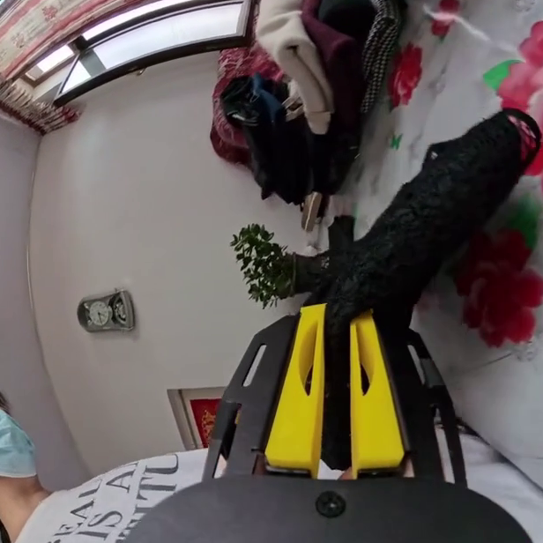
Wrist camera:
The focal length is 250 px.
Please tell me the depth of the spot at x=313, y=156 as seen from the camera. 0.72 m
What depth does the camera see the spot at x=223, y=340 at? 1.78 m
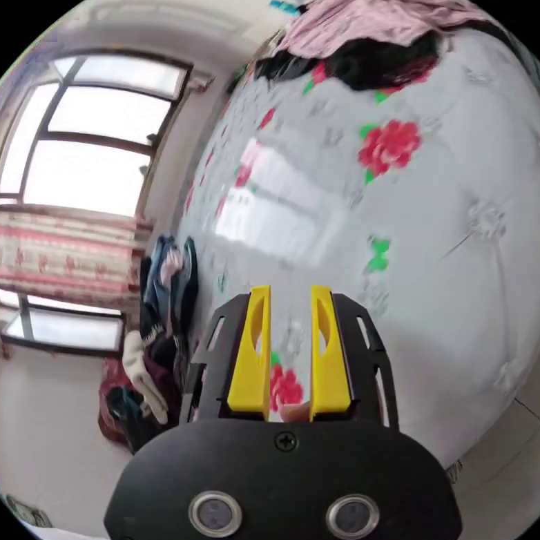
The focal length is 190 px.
Please tell me the depth of the spot at x=269, y=233 as seen from the camera. 0.36 m
What depth does the camera see the spot at x=413, y=349 at? 0.13 m
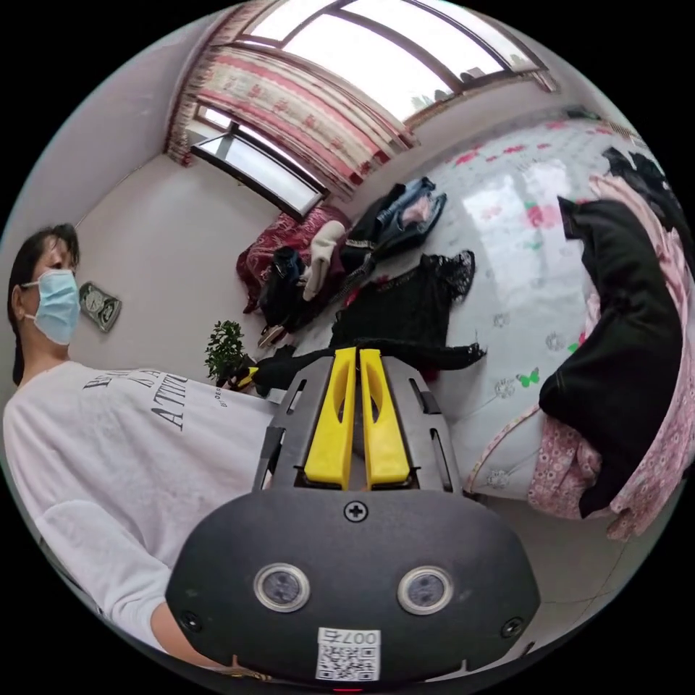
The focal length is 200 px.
Please tell me the depth of the spot at x=240, y=238 as seen from the camera. 1.78 m
What depth does the camera see the spot at x=204, y=335 at? 1.58 m
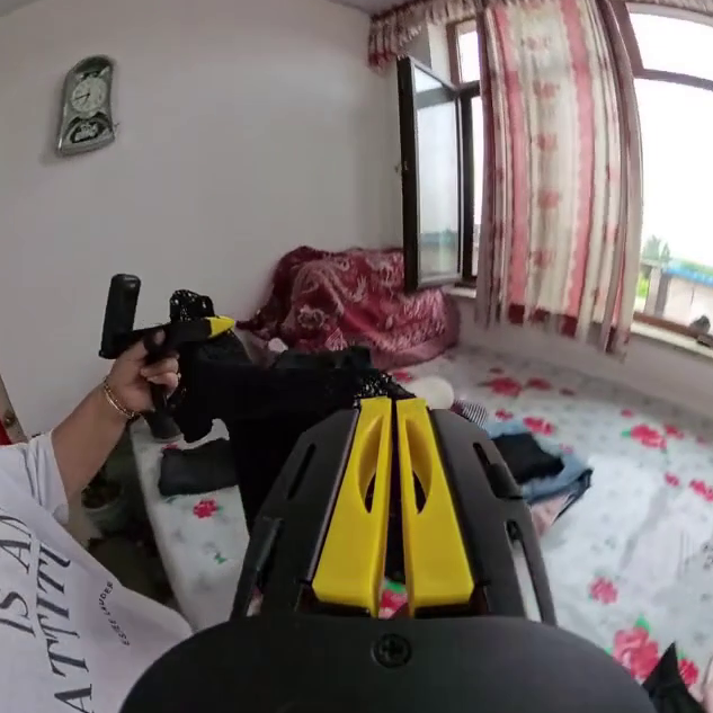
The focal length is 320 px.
Please tell me the depth of the spot at x=561, y=555 as seen from the camera. 0.64 m
What depth does the camera see the spot at x=246, y=149 at? 1.58 m
